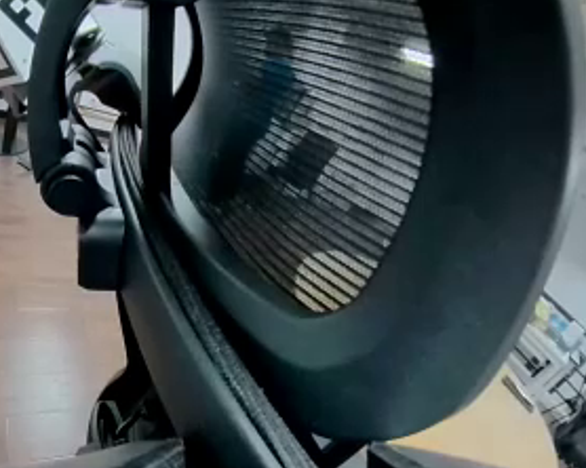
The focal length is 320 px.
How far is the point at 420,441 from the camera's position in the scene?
517 mm

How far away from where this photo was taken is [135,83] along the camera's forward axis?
0.945ft

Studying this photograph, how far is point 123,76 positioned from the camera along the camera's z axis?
0.914ft

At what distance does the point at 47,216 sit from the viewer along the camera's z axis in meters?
1.757

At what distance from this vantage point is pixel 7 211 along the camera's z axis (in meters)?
1.570

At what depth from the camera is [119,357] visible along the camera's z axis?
1.220 meters

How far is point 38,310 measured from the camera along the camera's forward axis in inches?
46.33
